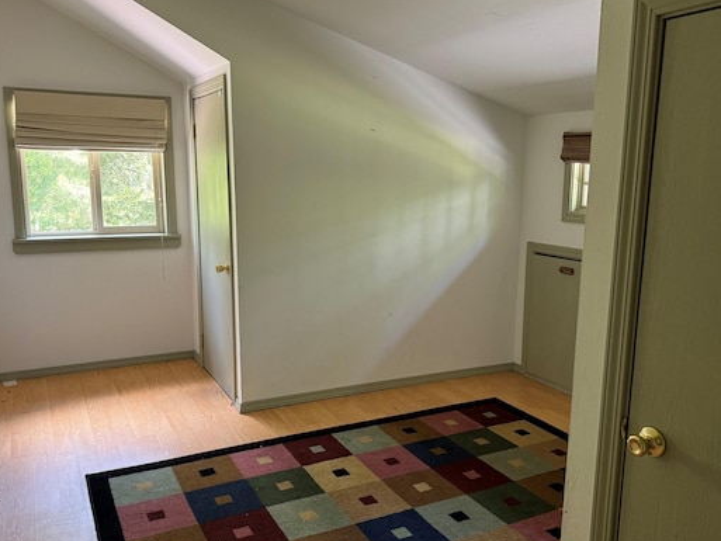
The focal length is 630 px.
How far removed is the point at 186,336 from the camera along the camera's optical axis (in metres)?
4.72

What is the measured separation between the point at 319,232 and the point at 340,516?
1.70 m

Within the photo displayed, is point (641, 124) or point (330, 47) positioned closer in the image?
point (641, 124)

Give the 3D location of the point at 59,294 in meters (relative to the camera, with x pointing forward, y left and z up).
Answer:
(4.25, 2.06, -0.16)

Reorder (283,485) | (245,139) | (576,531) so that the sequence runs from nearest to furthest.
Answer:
(576,531)
(283,485)
(245,139)

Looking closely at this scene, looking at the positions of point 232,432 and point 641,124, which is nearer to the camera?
point 641,124

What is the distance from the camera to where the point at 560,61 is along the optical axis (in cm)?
314

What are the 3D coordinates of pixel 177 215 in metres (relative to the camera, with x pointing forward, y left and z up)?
(4.54, 1.33, 0.40)

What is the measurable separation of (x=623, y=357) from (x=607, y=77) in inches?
25.0

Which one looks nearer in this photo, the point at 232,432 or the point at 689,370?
the point at 689,370

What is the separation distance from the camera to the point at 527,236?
440 cm

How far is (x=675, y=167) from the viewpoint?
4.24 ft

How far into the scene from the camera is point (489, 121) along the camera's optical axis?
4178 millimetres

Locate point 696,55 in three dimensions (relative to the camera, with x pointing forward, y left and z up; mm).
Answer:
(1235, -654, 419)

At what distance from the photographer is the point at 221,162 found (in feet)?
12.0

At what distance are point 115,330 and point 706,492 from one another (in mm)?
4020

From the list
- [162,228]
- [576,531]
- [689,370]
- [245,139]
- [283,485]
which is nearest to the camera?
[689,370]

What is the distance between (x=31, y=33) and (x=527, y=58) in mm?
3037

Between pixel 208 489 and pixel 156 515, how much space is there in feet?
0.90

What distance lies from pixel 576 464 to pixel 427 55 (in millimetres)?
2608

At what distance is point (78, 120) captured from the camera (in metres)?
4.05

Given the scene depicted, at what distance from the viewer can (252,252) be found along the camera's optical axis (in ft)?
11.7

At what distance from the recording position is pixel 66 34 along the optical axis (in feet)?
13.1
